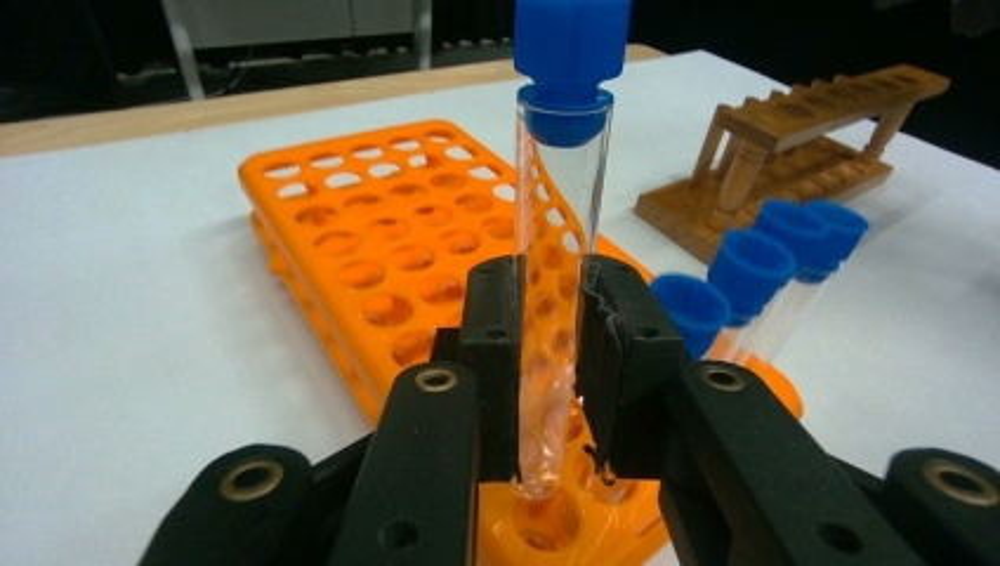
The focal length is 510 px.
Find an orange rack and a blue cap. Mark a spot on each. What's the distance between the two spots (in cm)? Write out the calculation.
Orange rack: at (383, 203), depth ≈ 24.0 cm
Blue cap: at (751, 270), depth ≈ 10.8 cm
Gap in the image plane ≈ 11.3 cm
Depth gap = 24.0 − 10.8 = 13.2 cm
Straight-line distance = √(gap in the image plane² + depth gap²) = √(11.3² + 13.2²) = 17.4 cm
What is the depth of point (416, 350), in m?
0.177
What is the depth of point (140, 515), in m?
0.169
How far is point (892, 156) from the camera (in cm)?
47.1
